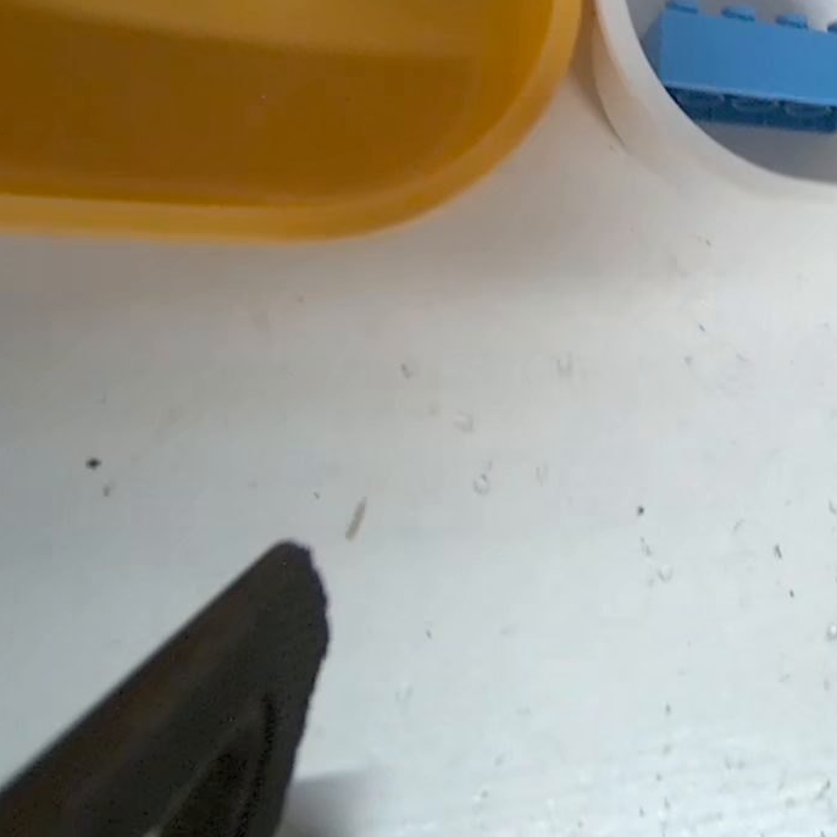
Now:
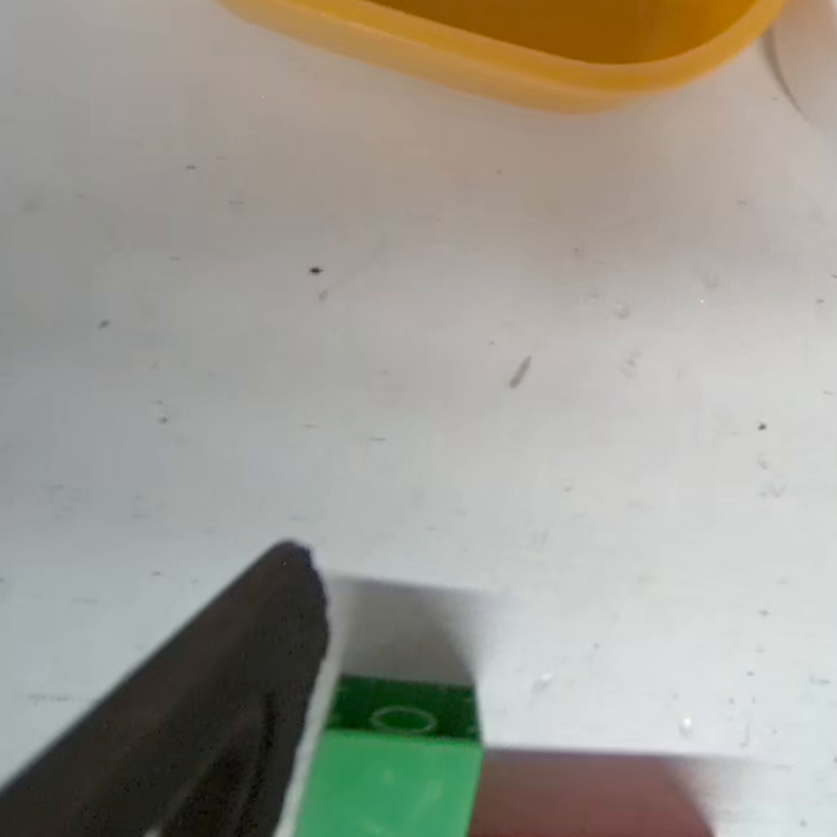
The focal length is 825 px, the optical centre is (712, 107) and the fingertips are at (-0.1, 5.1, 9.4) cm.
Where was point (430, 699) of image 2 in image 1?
out of view
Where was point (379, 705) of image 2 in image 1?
out of view
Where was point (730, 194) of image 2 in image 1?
[574, 263]
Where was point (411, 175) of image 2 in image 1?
[194, 326]
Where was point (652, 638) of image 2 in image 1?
[546, 769]
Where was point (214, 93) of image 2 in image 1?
out of view
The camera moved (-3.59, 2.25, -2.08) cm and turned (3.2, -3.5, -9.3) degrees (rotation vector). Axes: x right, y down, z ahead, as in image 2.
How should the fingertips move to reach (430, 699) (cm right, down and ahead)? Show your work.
In image 1: out of view, so can't triangulate
Depth ≈ 18.4 cm
Right of the camera ≈ -6.3 cm
Down from the camera ≈ 12.4 cm
Offset = (right, down, depth) - fingertips = (-6.3, 12.4, 18.4) - (-0.1, 5.1, 9.4) = (-6.2, 7.3, 9.0) cm
Between the fingers? no
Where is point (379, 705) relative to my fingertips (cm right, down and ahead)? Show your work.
In image 1: out of view, so can't triangulate
Depth ≈ 17.8 cm
Right of the camera ≈ -7.2 cm
Down from the camera ≈ 12.1 cm
Offset = (right, down, depth) - fingertips = (-7.2, 12.1, 17.8) - (-0.1, 5.1, 9.4) = (-7.1, 7.0, 8.4) cm
Between the fingers? no
